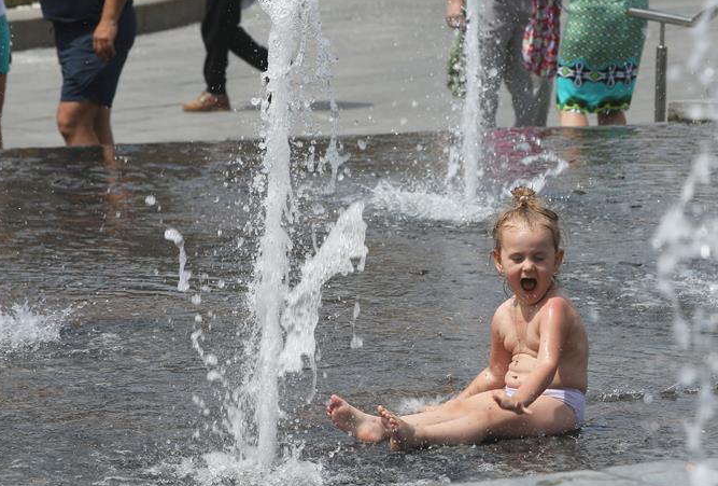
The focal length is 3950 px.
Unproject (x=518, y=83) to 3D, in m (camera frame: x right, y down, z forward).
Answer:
(0.77, -0.77, 19.17)

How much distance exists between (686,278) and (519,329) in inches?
143

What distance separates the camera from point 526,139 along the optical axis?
18.0m

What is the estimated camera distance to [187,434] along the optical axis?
30.8 feet

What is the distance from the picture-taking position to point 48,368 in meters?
10.8

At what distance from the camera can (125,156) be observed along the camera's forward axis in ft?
56.7

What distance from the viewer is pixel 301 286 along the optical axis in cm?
1045

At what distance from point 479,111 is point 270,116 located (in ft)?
23.2

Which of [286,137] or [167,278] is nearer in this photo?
[286,137]

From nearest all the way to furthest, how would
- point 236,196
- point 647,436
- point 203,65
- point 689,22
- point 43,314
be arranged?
point 647,436, point 43,314, point 236,196, point 689,22, point 203,65

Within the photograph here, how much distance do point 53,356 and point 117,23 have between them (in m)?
5.59

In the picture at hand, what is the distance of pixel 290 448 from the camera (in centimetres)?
909

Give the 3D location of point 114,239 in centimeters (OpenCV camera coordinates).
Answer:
(-88, -1, 1425)

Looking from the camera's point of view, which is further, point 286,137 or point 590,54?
point 590,54

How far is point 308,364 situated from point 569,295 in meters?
1.78

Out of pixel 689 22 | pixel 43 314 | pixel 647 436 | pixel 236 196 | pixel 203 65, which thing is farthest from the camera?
pixel 203 65

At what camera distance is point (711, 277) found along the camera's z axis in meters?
13.3

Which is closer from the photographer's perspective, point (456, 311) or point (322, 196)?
point (456, 311)

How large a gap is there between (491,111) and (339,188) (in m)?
2.78

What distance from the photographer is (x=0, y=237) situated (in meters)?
14.3

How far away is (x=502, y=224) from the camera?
9.62 metres

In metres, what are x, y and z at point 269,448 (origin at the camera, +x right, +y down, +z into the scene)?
(-0.20, 0.46, 8.82)

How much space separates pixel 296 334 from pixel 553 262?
2.96ft
